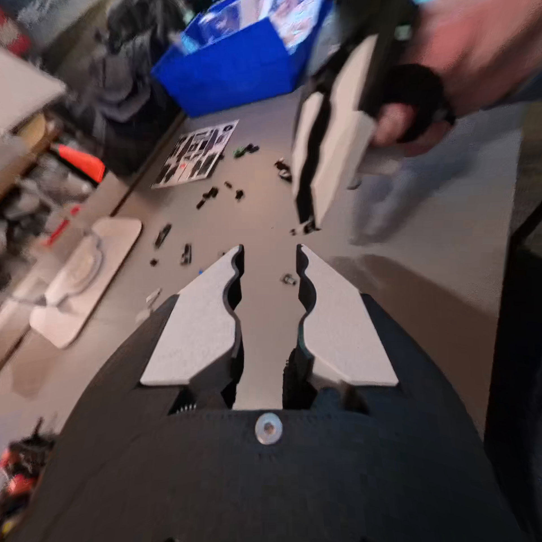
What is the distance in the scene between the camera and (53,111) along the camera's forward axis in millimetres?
405

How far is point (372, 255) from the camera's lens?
211 millimetres

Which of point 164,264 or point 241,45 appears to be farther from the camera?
point 241,45

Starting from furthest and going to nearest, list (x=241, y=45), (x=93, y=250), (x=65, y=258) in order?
(x=65, y=258), (x=93, y=250), (x=241, y=45)

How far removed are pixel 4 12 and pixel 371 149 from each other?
562 mm

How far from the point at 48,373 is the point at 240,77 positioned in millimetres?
557

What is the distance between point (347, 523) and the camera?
0.123 feet

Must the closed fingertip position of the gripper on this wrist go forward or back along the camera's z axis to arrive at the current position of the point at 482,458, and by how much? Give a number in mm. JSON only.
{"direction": "back", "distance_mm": 104}

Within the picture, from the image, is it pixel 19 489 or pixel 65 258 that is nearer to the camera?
pixel 19 489

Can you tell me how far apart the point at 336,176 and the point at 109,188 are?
598mm

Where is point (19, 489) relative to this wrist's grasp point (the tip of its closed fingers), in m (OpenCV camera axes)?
(-0.217, 0.205, 0.045)

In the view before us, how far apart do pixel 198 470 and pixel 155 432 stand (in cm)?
1.2

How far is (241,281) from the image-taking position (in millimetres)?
259

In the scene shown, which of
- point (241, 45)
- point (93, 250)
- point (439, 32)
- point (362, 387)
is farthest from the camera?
point (93, 250)

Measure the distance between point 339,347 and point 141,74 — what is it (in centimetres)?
67.6

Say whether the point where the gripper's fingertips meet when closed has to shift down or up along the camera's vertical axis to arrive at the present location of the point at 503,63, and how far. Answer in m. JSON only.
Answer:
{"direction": "up", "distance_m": 0.110}

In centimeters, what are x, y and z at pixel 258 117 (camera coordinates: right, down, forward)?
(-2.2, -27.5, 40.7)

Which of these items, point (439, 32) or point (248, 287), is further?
point (248, 287)

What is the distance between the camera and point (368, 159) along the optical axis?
0.480ft

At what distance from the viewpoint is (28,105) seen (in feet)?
0.97

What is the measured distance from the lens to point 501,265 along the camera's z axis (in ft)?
0.55

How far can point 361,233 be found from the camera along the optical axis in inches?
8.86

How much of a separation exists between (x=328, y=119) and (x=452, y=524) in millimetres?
195

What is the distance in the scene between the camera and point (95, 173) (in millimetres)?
2661

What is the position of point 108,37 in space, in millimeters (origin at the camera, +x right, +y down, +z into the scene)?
(-305, -439, 428)

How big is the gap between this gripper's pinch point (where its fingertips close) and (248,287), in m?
0.11

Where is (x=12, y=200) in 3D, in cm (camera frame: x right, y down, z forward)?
(-391.2, -107.0, 344.2)
